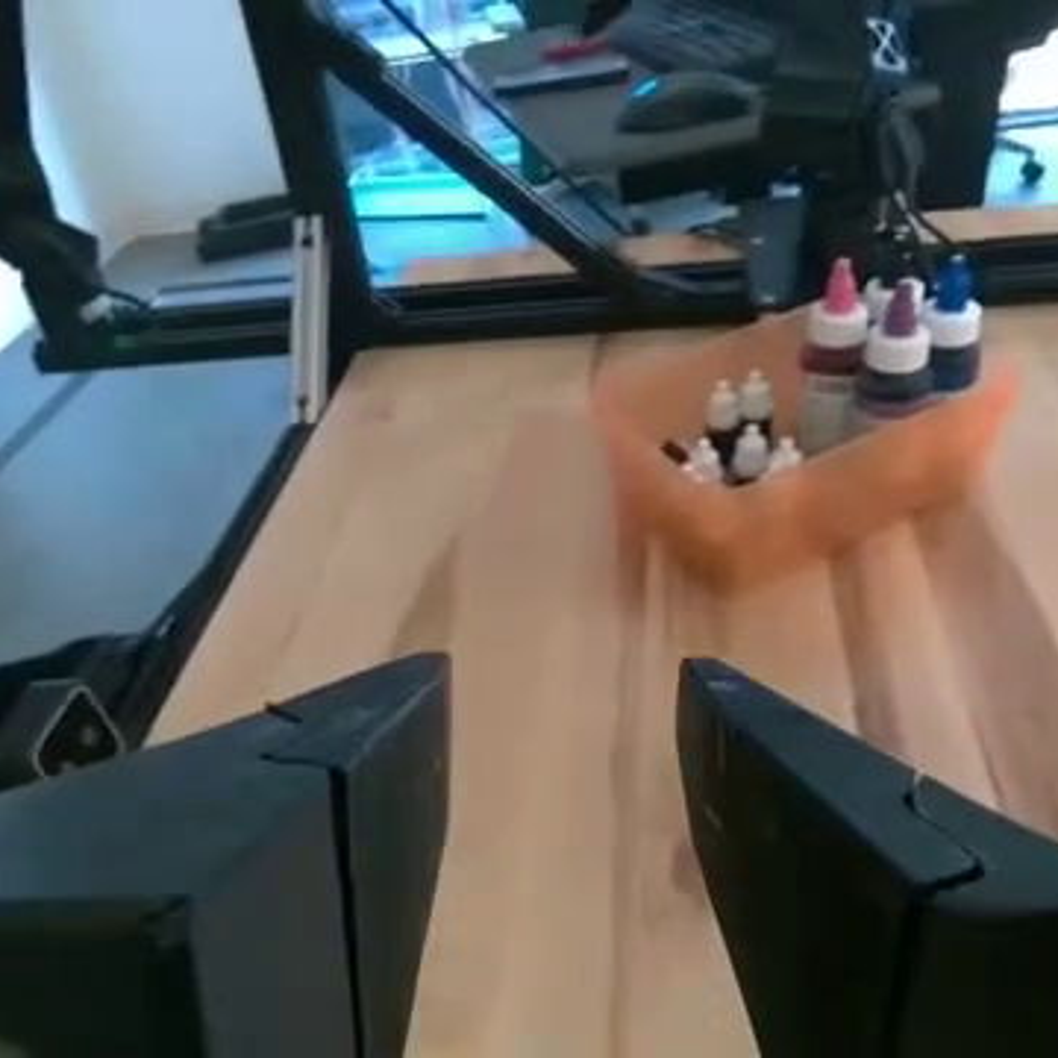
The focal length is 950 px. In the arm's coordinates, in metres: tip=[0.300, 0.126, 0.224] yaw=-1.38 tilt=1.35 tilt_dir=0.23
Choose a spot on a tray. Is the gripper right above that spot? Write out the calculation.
Tray: pixel (806, 512)
Where the gripper would land: below the image
Gap right in the image ≈ 0.107 m
Gap up in the image ≈ 0.302 m
Image right, in the arm's axes = (cos(yaw), sin(yaw)) = (cos(-1.38), sin(-1.38)) = (0.190, -0.982)
Image up, in the arm's axes = (-sin(yaw), cos(yaw)) = (0.982, 0.190)
Move = gap right × image right + gap up × image up = 0.107 × (0.190, -0.982) + 0.302 × (0.982, 0.190) = (0.317, -0.048) m
New position = tip + move = (0.300, 0.126) + (0.317, -0.048) = (0.617, 0.078) m
Length of the move = √(0.317² + (-0.048)²) = 0.321 m
Lined up (within 0.02 m)? 0.321 ≥ 0.02, so no
